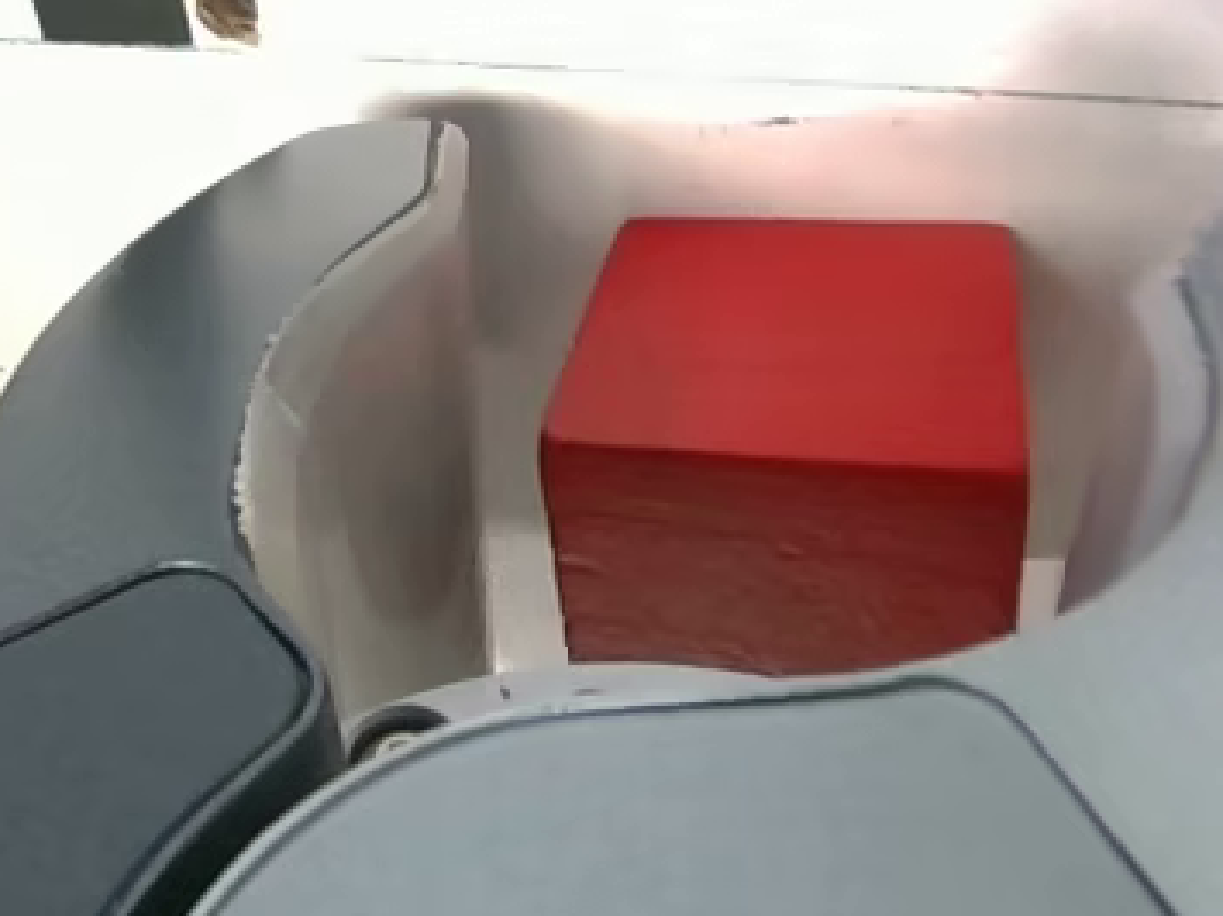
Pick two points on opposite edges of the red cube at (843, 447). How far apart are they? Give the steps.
Real size ≈ 4.0 cm
Endpoints: (542, 447), (1024, 447)
Size in pixels = 1024 - 542 = 482 px
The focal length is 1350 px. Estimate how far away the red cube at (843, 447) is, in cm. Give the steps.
Distance from the camera = focal length · real size / size in pixels = 1350 · 4.0 / 482 = 11.2 cm
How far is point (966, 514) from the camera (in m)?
0.109
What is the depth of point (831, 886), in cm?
5.3
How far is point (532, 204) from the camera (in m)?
0.152
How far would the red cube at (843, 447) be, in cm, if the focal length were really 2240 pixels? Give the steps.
Distance from the camera = focal length · real size / size in pixels = 2240 · 4.0 / 482 = 18.6 cm
